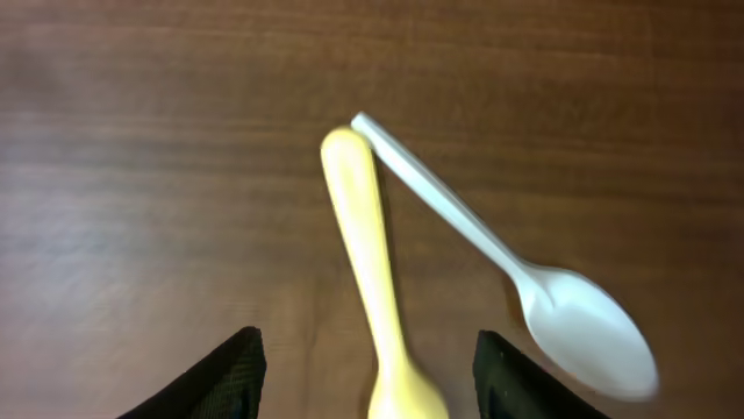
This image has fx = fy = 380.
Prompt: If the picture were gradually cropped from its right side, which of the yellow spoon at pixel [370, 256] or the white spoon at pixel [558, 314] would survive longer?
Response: the yellow spoon

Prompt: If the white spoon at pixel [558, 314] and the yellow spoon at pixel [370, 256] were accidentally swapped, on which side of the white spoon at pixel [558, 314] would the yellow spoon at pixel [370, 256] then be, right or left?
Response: right

